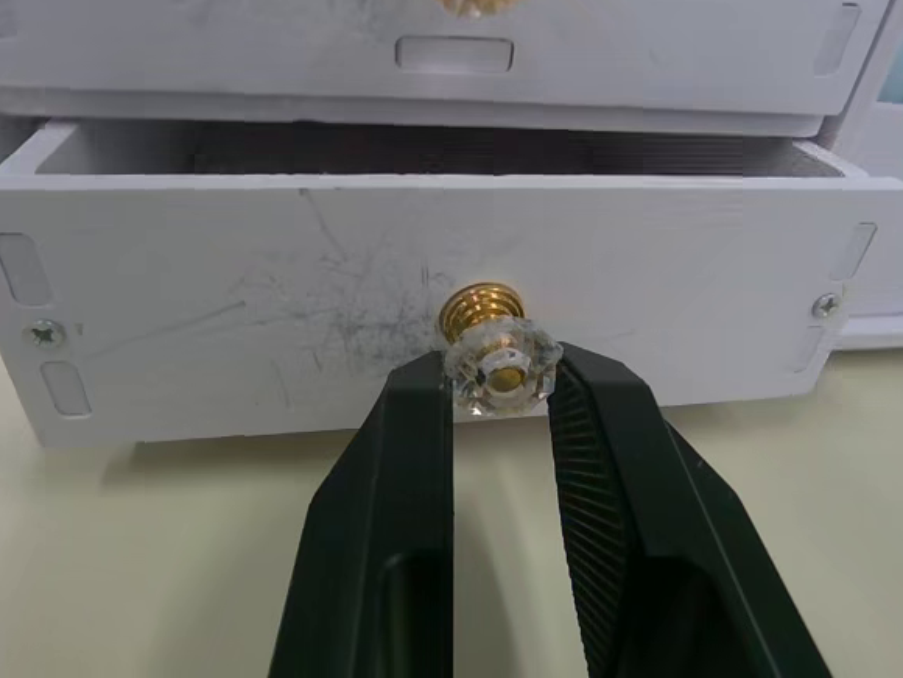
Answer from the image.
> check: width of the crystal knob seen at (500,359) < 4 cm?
yes
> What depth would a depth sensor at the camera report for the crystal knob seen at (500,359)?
It's 8.8 cm away.
